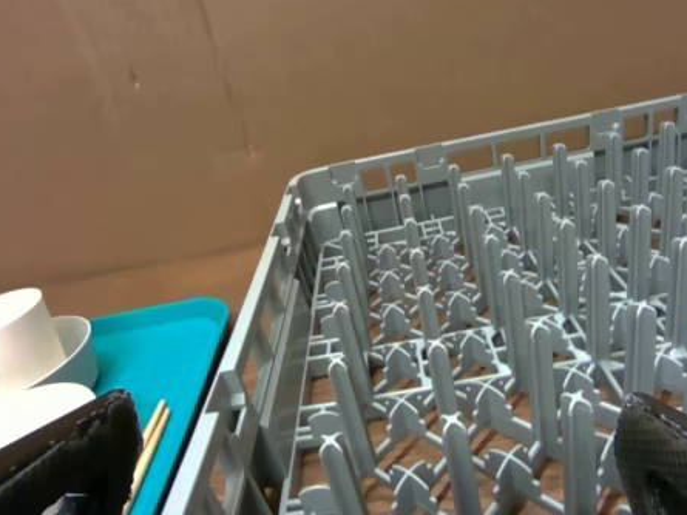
How big is the sideways gap from the hand to the teal tray at (155, 343), and which way? Measure in centimetres.

left 21.5 cm

For this image, determine the depth of the teal tray at (155, 343). Measure in centimetres.

48.1 cm

